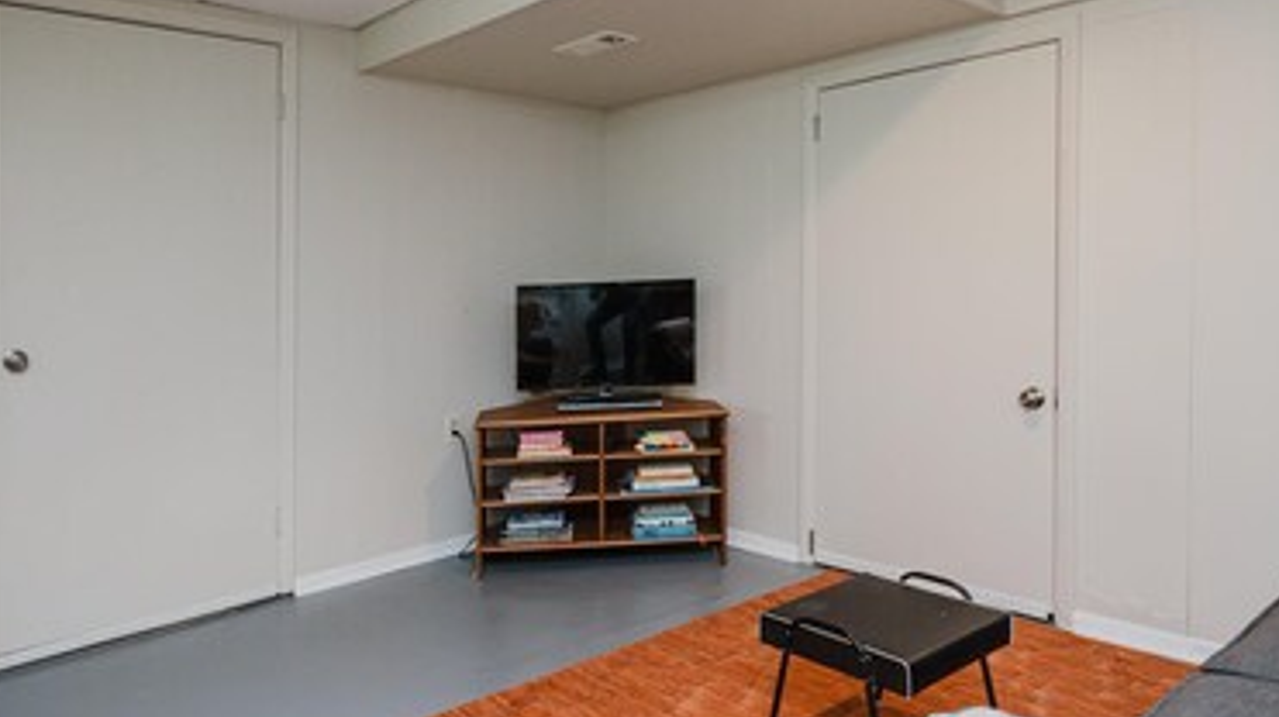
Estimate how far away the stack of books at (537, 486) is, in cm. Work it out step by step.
Edges: (502, 490), (573, 486)
Physical span: about 32.6 cm
Apparent span = sqrt((573 - 502)^2 + (490 - 486)^2) = 71 px
Focal length: about 930 px
Distance = focal length * physical span / apparent span = 930 * 32.6 / 71 = 427.0 cm
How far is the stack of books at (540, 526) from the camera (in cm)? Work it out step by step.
Edges: (501, 528), (572, 526)
Physical span: about 32.5 cm
Apparent span = sqrt((572 - 501)^2 + (528 - 526)^2) = 71 px
Distance = focal length * physical span / apparent span = 930 * 32.5 / 71 = 425.7 cm
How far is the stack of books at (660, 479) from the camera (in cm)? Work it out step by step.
Edges: (627, 479), (700, 475)
Physical span: about 34.1 cm
Apparent span = sqrt((700 - 627)^2 + (479 - 475)^2) = 73 px
Distance = focal length * physical span / apparent span = 930 * 34.1 / 73 = 434.4 cm
